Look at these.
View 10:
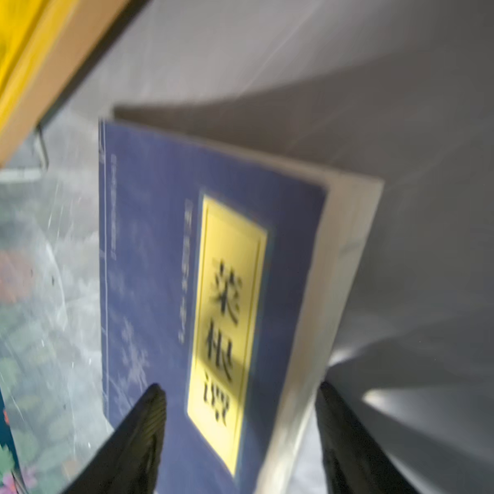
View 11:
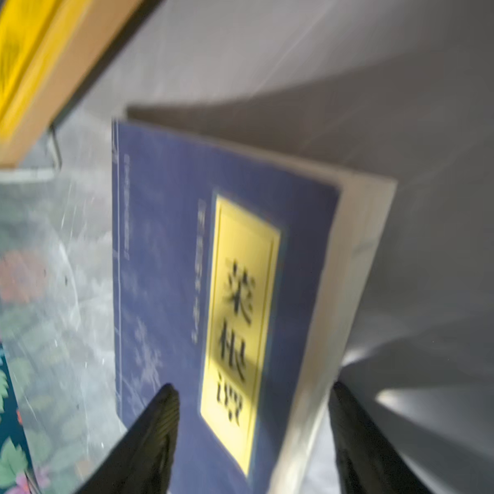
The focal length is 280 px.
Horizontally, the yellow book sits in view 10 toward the left.
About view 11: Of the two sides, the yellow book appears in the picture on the left.
